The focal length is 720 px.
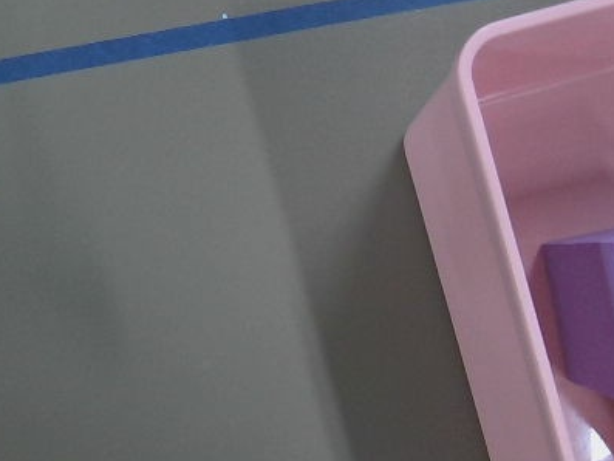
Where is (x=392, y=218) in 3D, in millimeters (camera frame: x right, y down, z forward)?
(36, -5, 312)

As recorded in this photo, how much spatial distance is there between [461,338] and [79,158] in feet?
0.578

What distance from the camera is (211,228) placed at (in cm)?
30.4

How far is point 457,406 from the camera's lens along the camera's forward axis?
31.4 cm

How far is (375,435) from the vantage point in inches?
12.19

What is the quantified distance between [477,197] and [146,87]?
15.1cm

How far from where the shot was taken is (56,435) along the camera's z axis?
294mm

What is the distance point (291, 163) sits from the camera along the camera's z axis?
1.011 feet

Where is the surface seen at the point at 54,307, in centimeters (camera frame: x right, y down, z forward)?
(-10.6, 3.2, 29.5)

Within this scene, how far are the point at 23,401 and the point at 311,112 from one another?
173mm

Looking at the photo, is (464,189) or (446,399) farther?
(446,399)

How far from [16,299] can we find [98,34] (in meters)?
0.116

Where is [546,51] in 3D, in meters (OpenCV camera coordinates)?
(0.082, -0.061, 0.257)

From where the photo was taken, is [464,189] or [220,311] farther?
[220,311]

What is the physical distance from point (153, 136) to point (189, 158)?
17 millimetres

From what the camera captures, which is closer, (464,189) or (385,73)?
(464,189)

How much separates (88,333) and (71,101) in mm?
98

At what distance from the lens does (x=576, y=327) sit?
0.990ft

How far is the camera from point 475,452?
31.4 cm

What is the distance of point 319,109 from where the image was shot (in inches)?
12.21

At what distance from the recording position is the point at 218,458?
0.302 metres
